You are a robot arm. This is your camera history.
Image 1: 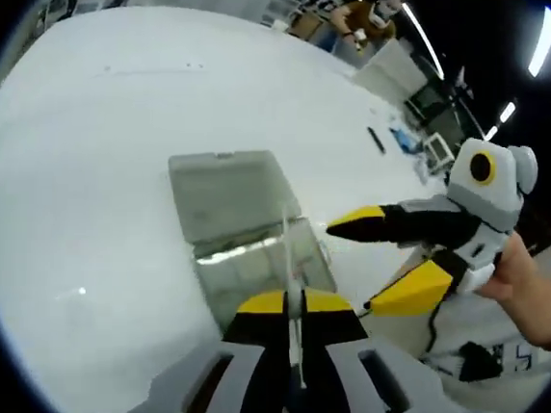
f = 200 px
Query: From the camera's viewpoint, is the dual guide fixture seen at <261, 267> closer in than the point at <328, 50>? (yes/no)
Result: Yes.
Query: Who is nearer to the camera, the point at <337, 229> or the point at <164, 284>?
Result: The point at <337, 229>.
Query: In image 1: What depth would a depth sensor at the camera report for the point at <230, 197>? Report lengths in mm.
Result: About 276 millimetres.
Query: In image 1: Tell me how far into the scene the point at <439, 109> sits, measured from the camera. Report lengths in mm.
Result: About 1385 millimetres.
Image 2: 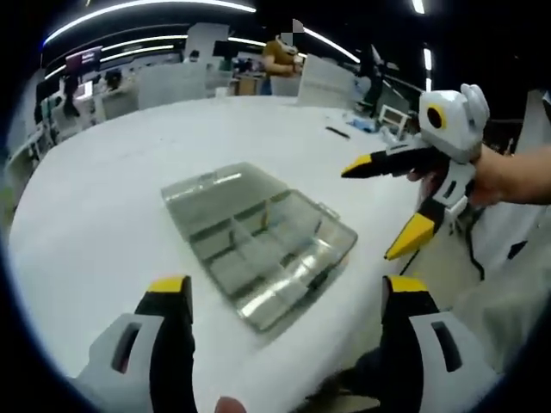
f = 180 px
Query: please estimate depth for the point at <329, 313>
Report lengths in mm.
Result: About 174 millimetres.
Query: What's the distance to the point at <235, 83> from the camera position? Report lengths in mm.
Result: About 3421 millimetres.
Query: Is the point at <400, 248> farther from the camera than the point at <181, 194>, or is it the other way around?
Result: The point at <181, 194>.
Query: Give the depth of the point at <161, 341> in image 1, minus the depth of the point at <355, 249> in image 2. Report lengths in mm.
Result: -86 millimetres.
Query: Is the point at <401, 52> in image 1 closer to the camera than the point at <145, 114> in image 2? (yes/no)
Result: No.
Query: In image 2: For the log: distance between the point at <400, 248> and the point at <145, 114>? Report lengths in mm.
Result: About 1009 millimetres.
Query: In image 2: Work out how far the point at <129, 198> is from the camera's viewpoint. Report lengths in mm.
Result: About 240 millimetres.
